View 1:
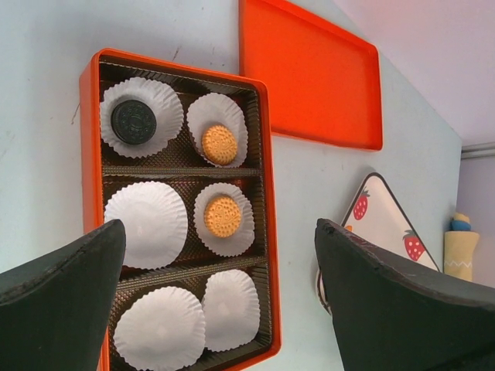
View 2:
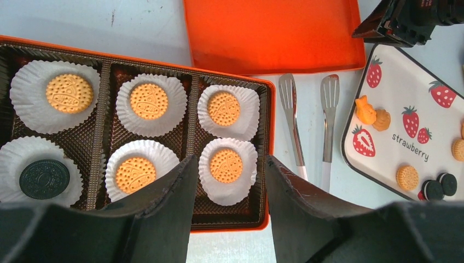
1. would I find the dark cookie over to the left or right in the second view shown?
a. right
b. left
b
